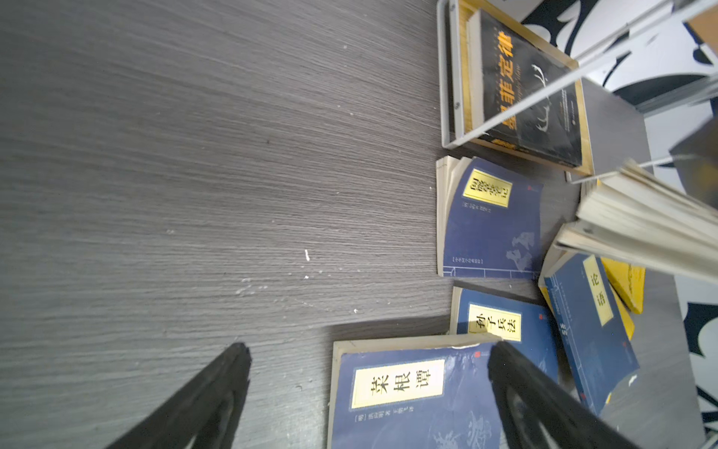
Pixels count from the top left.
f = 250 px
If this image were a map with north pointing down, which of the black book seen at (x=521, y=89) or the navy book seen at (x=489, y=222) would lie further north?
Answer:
the navy book
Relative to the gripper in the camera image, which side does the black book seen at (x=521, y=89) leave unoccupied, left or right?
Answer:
left
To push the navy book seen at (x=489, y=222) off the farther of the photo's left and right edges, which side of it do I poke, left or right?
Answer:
right
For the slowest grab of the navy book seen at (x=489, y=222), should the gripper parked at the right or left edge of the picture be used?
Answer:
left
